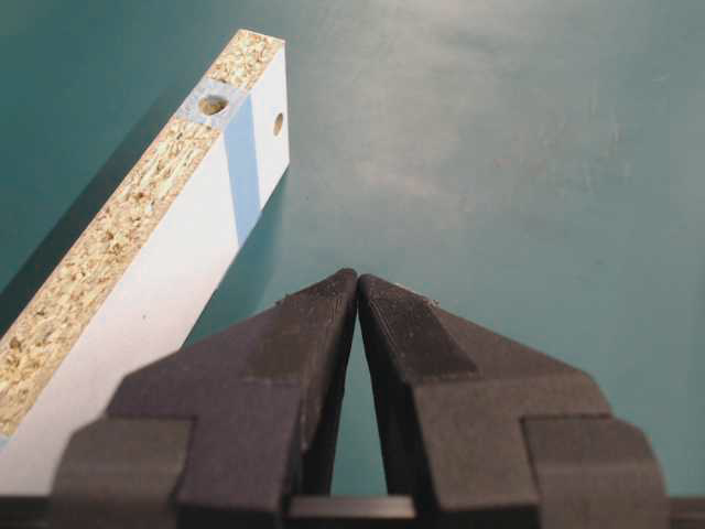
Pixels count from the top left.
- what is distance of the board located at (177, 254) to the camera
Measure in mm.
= 188
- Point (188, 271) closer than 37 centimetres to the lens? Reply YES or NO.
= YES
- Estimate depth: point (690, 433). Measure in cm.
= 19.9
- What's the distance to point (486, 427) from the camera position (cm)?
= 7.5
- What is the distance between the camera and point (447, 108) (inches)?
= 10.8
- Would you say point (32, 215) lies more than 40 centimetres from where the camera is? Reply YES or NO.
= NO
